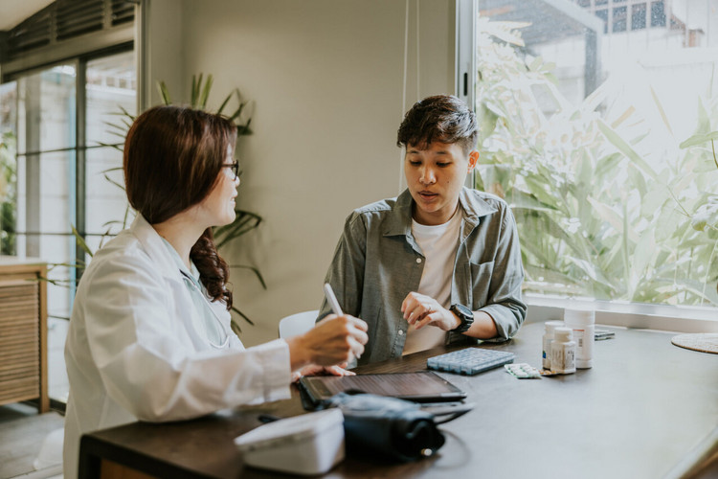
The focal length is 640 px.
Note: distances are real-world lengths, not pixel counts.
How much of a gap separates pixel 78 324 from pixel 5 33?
218 cm

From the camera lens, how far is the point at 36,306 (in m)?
2.86

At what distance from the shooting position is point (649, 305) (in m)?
2.21

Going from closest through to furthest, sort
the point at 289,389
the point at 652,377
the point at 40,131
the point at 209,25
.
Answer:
the point at 289,389 → the point at 652,377 → the point at 40,131 → the point at 209,25

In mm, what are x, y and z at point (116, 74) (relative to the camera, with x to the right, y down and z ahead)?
(-1297, -882, 3414)

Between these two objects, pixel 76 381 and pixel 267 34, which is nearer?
pixel 76 381

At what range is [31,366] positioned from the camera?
2836 millimetres

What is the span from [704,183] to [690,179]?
0.14 ft

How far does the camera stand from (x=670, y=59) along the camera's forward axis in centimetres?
215

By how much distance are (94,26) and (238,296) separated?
159cm

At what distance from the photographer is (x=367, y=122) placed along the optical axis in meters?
2.78

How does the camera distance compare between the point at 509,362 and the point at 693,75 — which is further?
the point at 693,75

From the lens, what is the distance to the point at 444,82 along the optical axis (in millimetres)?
2527

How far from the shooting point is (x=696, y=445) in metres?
1.00

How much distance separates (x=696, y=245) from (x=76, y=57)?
2.88 metres

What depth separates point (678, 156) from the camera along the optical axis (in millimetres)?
2148

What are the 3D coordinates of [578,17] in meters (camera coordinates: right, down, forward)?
(0.81, -0.82, 2.35)

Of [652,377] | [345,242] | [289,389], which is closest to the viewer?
[289,389]

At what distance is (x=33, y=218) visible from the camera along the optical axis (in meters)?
2.88

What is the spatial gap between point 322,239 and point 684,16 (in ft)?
5.54

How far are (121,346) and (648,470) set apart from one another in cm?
82

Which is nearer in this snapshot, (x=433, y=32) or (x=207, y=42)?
(x=433, y=32)

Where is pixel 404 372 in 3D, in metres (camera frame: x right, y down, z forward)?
(0.10, 0.29, 1.41)
